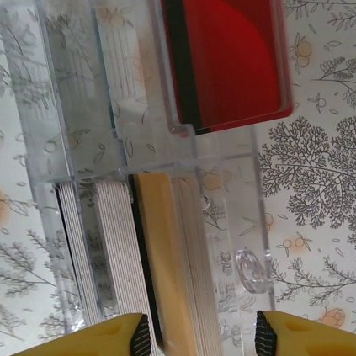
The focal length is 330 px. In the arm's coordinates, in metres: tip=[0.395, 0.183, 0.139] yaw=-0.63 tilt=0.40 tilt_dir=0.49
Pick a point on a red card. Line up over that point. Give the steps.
Red card: pixel (226, 59)
Where the gripper would land: (189, 294)
Gap right in the image ≈ 0.013 m
Gap up in the image ≈ 0.081 m
Image right, in the arm's axes = (cos(yaw), sin(yaw)) = (cos(-0.63), sin(-0.63)) = (0.808, -0.589)
Image up, in the arm's axes = (-sin(yaw), cos(yaw)) = (0.589, 0.808)
Move = gap right · image right + gap up · image up = 0.013 · (0.808, -0.589) + 0.081 · (0.589, 0.808) = (0.058, 0.058) m
New position = tip + move = (0.395, 0.183) + (0.058, 0.058) = (0.453, 0.241) m
Distance to move = √(0.058² + 0.058²) = 0.082 m
Lined up before the move (within 0.02 m)? 0.082 ≥ 0.02, so no
